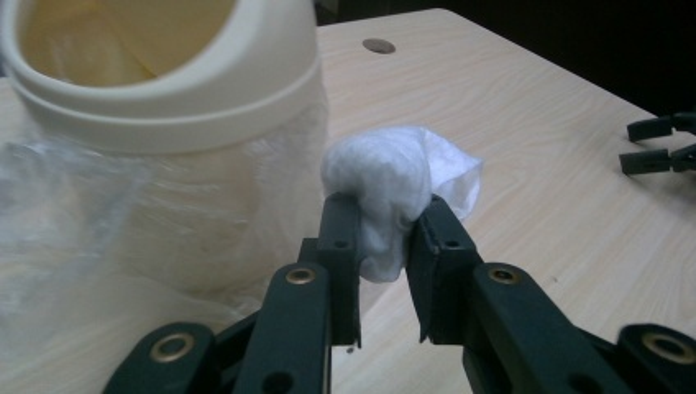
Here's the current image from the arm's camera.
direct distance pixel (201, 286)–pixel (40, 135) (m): 0.096
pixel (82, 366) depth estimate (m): 0.188
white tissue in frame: yep
